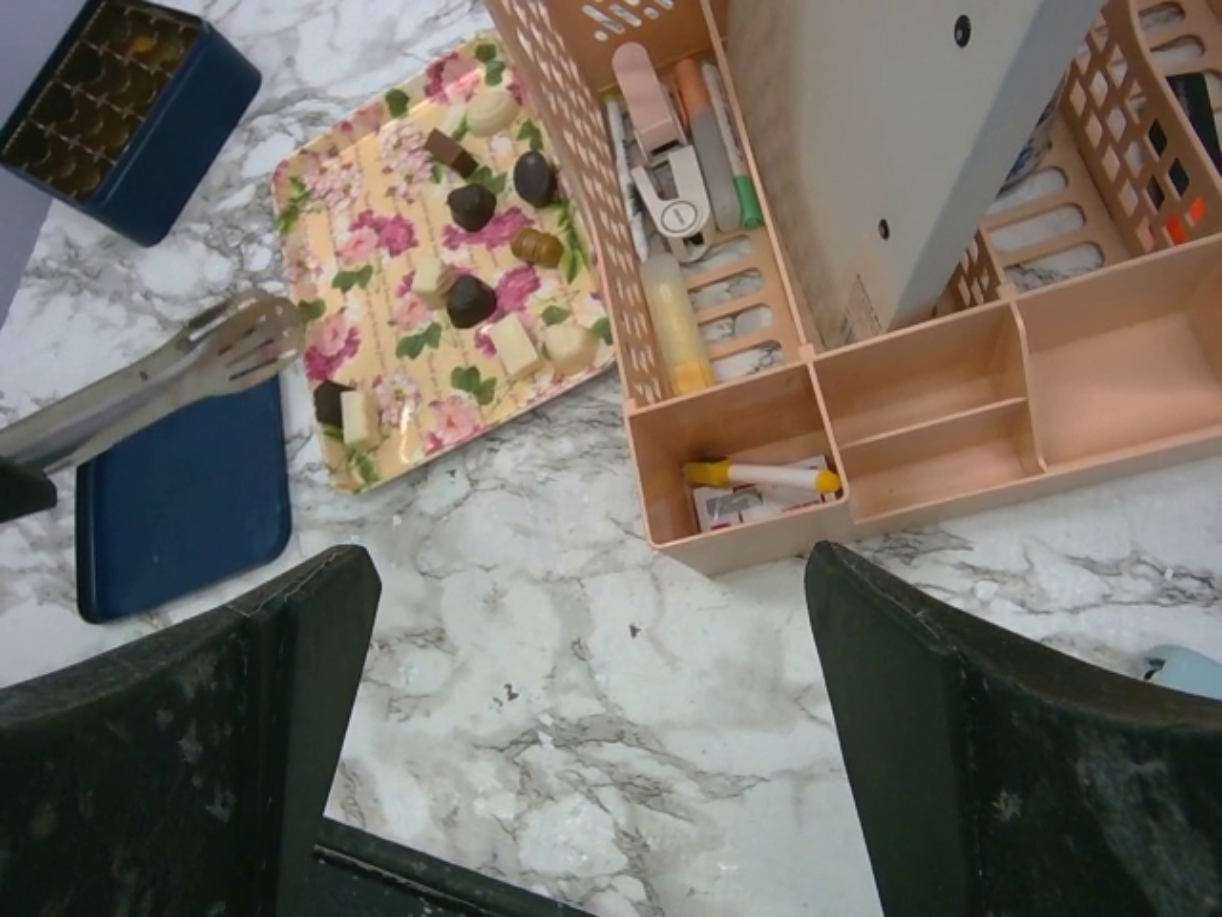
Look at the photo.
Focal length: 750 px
Measured across, the chocolate @ (468, 300) comes to 3.0 centimeters.
In this photo, of the floral tray and the chocolate @ (468, 300), the one closer to the camera is the chocolate.
